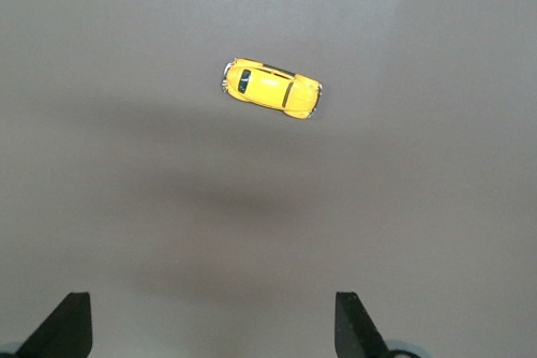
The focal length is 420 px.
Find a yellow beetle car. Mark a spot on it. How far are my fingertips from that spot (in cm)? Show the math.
Where the fingertips would meet: pixel (214, 301), depth ≈ 16.4 cm
Yellow beetle car: pixel (256, 83), depth ≈ 45.0 cm
Ahead = object depth - fingertip depth = 45.0 - 16.4 = 28.6 cm
Right of the fingertips ≈ 2.8 cm
Down from the fingertips ≈ -12.8 cm
Total distance = √(ahead² + right² + down²) = √(28.6² + 2.8² + (-12.8)²) = 31.5 cm
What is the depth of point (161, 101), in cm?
49.2
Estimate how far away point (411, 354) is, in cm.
10.6
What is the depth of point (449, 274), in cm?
54.1
